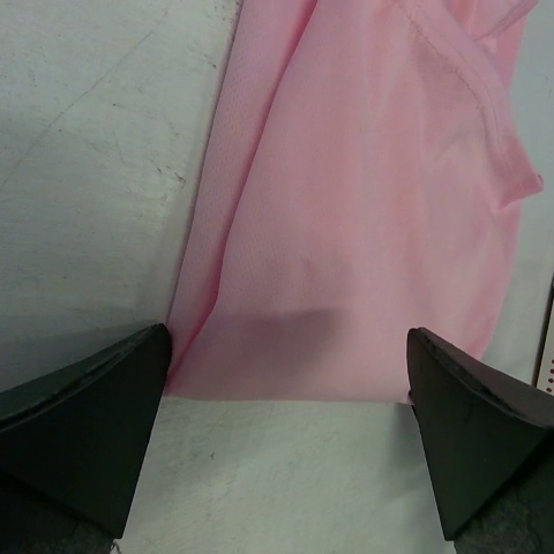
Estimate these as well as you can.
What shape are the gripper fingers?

They are wedge-shaped, narrowing towards their tips.

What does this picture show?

It shows a pink cloth item on a worn, pale surface, with two dark gripper fingers at its lower corners.

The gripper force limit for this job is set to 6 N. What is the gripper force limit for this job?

6 N

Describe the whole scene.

A piece of light pink fabric, which looks like a garment, lies on a scuffed, pale surface. Two dark gripper fingers reach in from the lower left and lower right, close to the bottom edge of the fabric. Part of a light-coloured object with small dark holes or dots shows at the right edge.

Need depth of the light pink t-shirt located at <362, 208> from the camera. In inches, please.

Approximately 7.4 inches.

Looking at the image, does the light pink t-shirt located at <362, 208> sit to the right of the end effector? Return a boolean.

True

